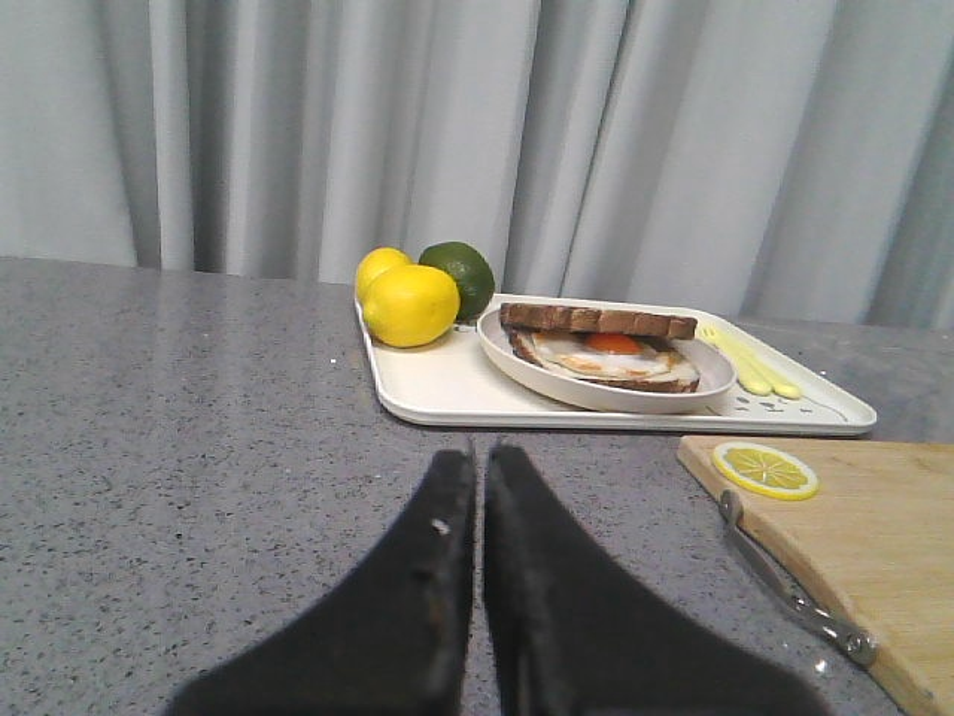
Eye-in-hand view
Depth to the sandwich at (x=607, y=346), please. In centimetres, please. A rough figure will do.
about 55 cm

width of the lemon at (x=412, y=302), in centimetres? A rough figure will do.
about 8 cm

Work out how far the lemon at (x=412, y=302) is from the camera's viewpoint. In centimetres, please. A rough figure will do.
about 55 cm

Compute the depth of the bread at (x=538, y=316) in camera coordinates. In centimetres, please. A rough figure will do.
about 55 cm

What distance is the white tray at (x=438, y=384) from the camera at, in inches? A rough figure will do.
about 20 in

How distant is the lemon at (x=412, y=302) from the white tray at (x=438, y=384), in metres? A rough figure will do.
about 0.07 m

